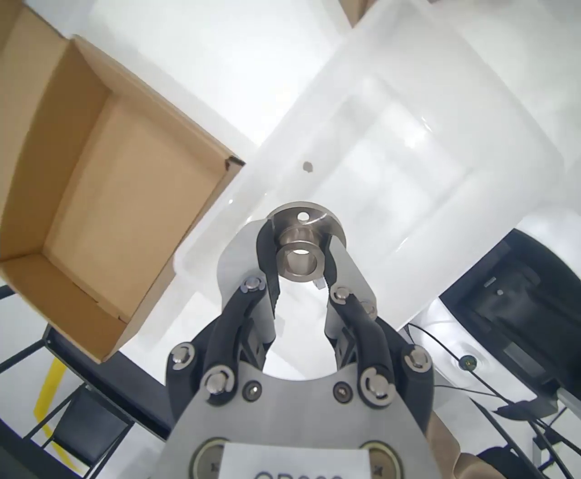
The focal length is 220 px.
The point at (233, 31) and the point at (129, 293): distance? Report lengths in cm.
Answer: Around 36.9cm, point to point.
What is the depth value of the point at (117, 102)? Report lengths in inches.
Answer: Around 10.0in.
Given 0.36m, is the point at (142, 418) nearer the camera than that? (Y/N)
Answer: N
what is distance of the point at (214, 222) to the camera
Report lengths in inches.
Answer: Roughly 10.9in from the viewpoint.
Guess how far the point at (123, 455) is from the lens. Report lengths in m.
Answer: I'd estimate 1.462m.
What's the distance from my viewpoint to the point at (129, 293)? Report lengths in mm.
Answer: Approximately 317mm.
